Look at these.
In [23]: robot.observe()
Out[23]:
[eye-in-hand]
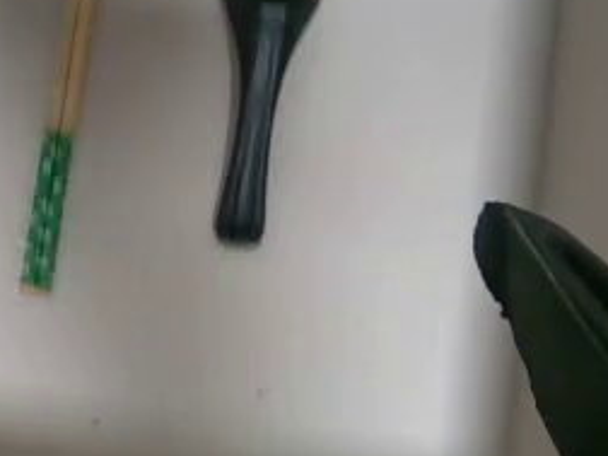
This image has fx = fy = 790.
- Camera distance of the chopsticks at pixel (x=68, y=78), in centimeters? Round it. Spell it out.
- thirty-six centimetres
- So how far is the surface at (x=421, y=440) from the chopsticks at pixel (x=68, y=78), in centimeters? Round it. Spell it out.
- twenty-four centimetres
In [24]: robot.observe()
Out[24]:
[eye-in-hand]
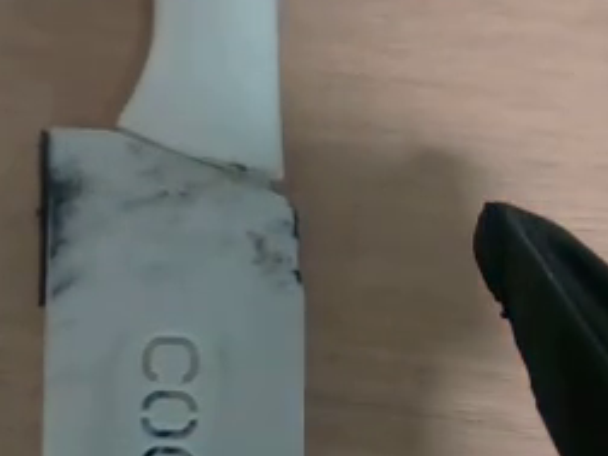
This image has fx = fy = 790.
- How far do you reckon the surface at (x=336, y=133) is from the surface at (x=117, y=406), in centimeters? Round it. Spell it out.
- seven centimetres
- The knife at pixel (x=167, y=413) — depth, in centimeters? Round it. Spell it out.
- twelve centimetres
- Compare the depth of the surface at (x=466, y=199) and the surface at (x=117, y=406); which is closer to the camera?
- the surface at (x=117, y=406)
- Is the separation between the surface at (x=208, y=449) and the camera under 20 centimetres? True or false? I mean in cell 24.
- true
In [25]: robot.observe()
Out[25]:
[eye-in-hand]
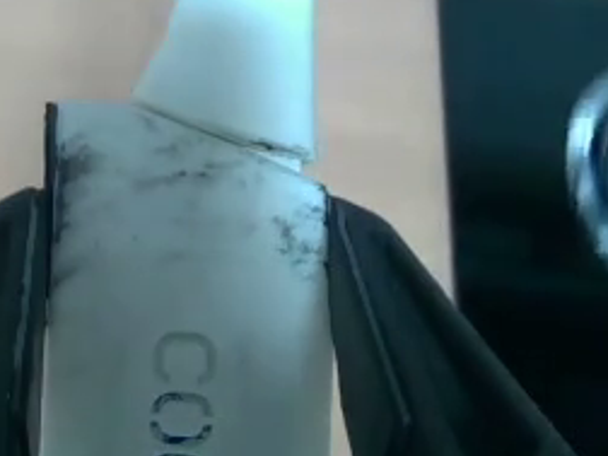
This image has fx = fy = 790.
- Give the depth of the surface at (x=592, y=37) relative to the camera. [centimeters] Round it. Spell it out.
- sixty centimetres
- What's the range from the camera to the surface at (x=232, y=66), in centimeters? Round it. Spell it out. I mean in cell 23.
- thirty-nine centimetres
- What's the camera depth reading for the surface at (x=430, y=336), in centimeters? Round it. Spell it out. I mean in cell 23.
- forty centimetres
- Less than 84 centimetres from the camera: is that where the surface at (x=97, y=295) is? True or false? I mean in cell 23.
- true
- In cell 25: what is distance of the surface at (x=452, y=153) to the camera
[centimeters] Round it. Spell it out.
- fifty-three centimetres
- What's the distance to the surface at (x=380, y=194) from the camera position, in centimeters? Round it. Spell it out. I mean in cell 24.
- sixteen centimetres
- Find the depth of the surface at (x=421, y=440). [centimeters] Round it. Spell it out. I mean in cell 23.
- thirty-nine centimetres
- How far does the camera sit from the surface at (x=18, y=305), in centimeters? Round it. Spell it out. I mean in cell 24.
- fourteen centimetres
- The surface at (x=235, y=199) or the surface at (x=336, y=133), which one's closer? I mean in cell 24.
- the surface at (x=235, y=199)
